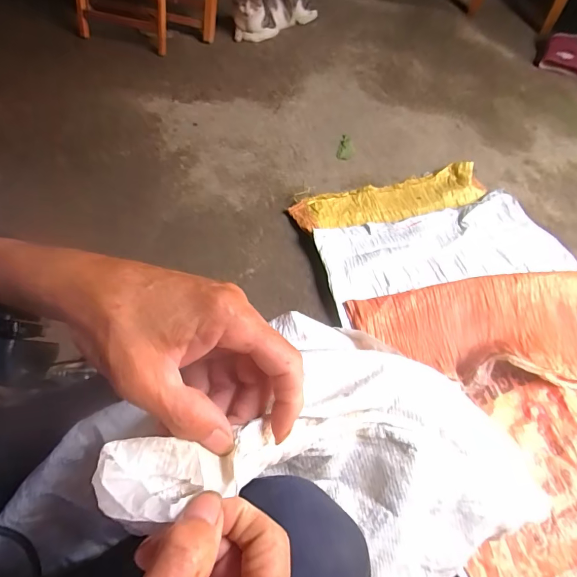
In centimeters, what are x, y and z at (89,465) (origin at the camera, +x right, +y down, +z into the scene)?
(-13.4, 12.0, 26.6)

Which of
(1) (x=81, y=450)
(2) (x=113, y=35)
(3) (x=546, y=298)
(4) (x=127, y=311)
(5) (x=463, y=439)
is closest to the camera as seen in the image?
(4) (x=127, y=311)

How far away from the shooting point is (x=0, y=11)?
4.942 feet

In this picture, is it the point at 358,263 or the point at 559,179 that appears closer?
the point at 358,263

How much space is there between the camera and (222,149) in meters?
1.062

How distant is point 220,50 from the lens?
52.28 inches

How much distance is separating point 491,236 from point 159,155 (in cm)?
84.5

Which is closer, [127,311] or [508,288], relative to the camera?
[127,311]

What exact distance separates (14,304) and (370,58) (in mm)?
1367

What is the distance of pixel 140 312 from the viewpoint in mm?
198

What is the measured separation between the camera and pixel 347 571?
238 mm

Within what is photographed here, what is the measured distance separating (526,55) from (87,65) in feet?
4.710

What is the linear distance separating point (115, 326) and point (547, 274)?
85.9cm

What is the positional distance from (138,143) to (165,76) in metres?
0.321

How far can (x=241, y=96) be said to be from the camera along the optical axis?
119.1 cm

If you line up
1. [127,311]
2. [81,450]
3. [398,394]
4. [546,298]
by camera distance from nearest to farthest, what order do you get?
[127,311] < [81,450] < [398,394] < [546,298]

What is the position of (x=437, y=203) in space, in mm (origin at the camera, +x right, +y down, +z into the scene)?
(353, -202, 935)

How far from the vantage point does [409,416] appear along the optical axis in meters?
0.313

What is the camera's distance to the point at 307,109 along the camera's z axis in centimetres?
114.1

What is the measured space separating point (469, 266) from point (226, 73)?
950 mm

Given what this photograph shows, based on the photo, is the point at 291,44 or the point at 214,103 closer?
the point at 214,103

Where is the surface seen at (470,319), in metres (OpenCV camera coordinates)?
(0.353, 0.060, 0.765)

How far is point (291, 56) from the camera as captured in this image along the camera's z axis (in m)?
1.317
